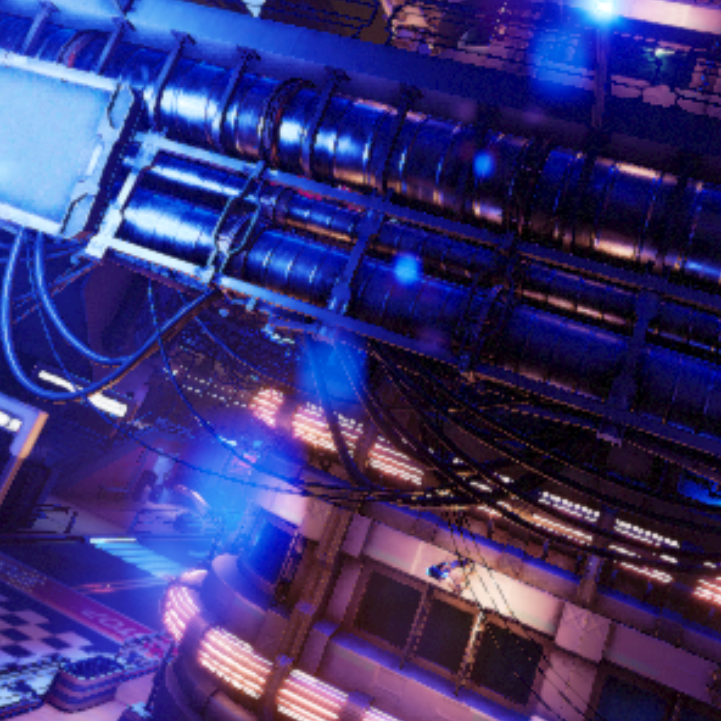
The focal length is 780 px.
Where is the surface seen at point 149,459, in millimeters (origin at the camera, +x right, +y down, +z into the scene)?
(-14079, 6015, 57933)

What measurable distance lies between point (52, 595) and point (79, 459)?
21.3m

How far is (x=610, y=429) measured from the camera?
1201 centimetres

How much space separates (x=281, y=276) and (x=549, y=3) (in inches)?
404

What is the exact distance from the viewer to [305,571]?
17.6 metres

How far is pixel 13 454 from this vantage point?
18387mm

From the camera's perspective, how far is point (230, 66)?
50.5ft

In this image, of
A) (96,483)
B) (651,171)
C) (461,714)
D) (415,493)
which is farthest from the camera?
(96,483)

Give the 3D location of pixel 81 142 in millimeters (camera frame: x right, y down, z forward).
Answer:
(-5215, -4221, 14883)

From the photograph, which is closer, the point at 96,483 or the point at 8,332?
the point at 8,332

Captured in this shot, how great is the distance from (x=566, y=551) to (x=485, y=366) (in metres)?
5.36

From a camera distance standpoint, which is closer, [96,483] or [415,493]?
[415,493]

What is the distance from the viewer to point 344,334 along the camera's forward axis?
13839mm

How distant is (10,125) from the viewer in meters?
15.5

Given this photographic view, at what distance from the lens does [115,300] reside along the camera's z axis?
36.3 metres

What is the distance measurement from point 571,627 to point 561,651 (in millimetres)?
763

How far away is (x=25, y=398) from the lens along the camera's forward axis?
35.9 meters

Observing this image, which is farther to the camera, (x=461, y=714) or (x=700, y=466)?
(x=461, y=714)

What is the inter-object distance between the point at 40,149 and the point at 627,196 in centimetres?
1099

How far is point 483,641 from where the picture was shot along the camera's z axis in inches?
659

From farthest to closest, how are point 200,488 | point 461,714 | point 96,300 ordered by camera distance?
point 200,488
point 96,300
point 461,714

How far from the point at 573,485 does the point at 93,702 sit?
690 inches

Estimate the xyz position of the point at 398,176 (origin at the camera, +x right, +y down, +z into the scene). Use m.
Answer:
(0.69, -3.35, 13.62)
